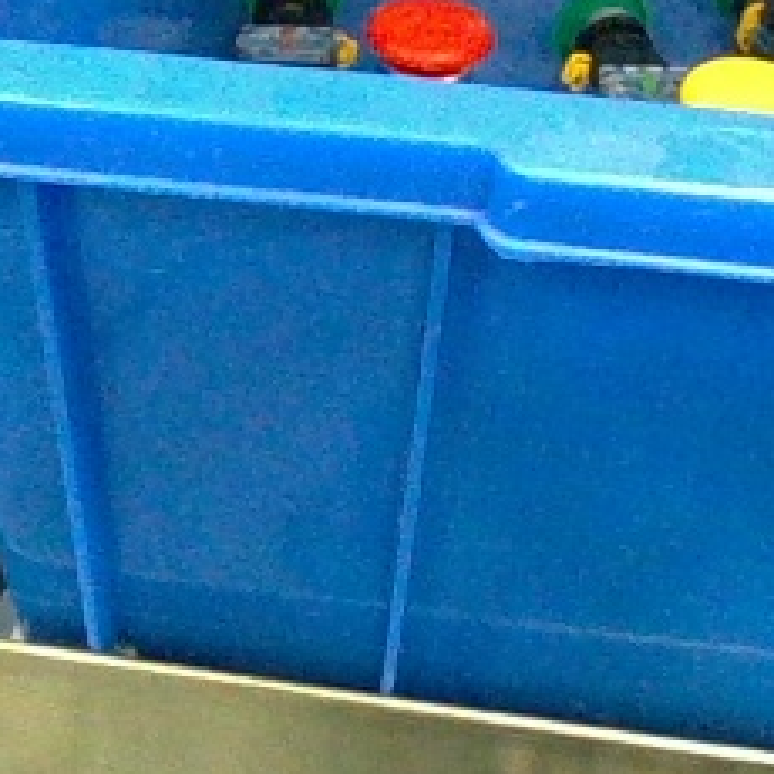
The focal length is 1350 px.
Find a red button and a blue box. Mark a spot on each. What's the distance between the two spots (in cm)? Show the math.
Red button: at (429, 35), depth ≈ 48.0 cm
Blue box: at (509, 395), depth ≈ 22.6 cm
Offset in the image plane ≈ 12.7 cm
Depth offset = 48.0 - 22.6 = 25.4 cm
Straight-line distance = √(offset in the image plane² + depth offset²) = √(12.7² + 25.4²) = 28.4 cm
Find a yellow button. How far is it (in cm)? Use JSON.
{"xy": [735, 79], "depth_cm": 44.2}
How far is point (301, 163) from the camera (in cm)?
19.0
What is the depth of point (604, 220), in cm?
18.2
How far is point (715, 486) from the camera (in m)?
0.235
